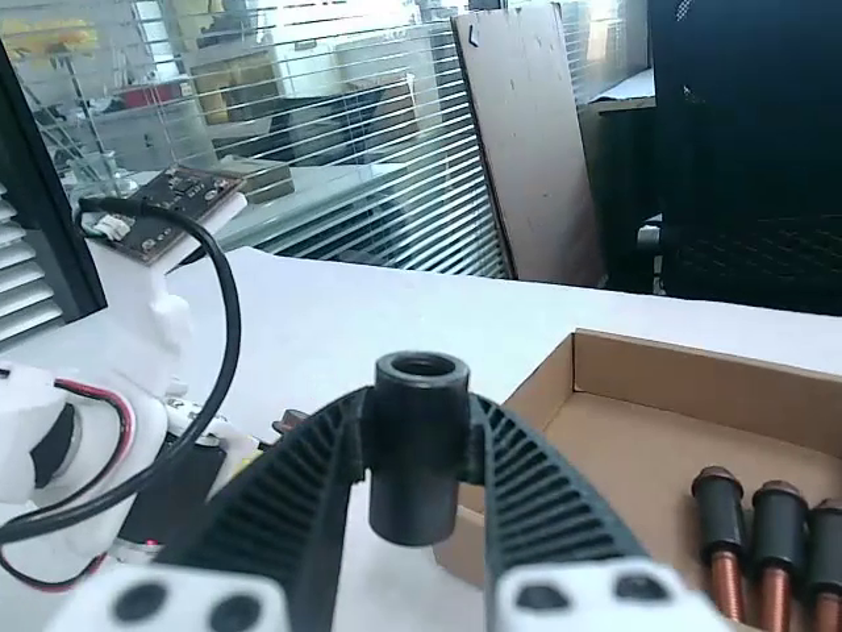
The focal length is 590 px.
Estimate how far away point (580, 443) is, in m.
0.30
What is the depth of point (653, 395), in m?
0.33
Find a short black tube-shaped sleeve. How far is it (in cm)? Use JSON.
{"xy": [421, 494], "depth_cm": 12.1}
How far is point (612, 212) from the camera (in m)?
1.41
